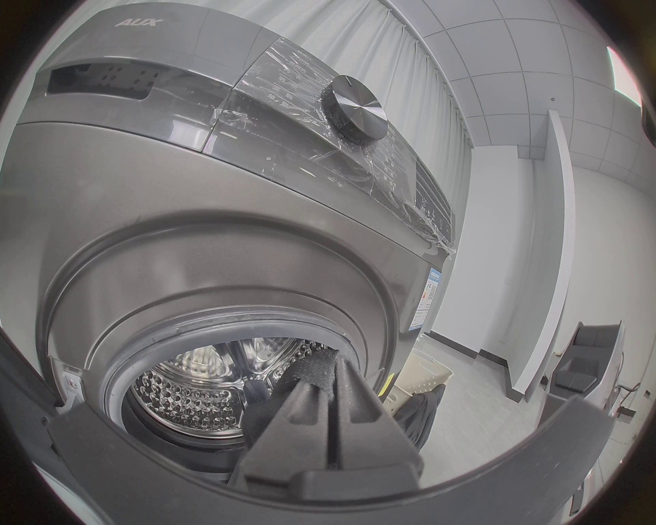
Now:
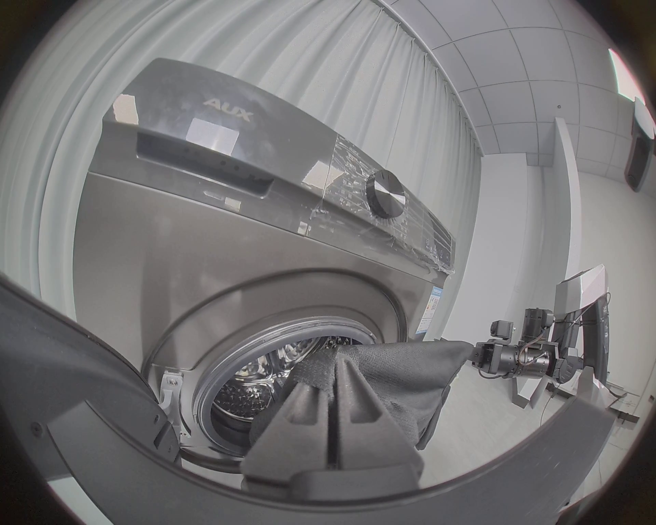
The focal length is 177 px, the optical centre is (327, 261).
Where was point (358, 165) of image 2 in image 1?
[310, 69]
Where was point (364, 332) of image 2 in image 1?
[334, 332]
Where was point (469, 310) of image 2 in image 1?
[459, 302]
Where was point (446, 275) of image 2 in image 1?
[446, 254]
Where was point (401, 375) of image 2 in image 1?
moved
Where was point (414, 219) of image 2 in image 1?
[404, 164]
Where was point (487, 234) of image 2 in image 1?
[477, 225]
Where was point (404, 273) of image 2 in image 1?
[392, 242]
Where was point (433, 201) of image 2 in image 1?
hidden
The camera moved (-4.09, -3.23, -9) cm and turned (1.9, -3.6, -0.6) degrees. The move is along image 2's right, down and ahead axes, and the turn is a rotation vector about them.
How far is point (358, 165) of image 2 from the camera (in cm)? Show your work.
Match in image 1: (310, 69)
Lens distortion: too large to triangulate
Depth by eye ≈ 18.8 cm
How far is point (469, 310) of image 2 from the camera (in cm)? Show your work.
Match in image 1: (459, 302)
Lens distortion: too large to triangulate
Depth by eye ≈ 183.8 cm
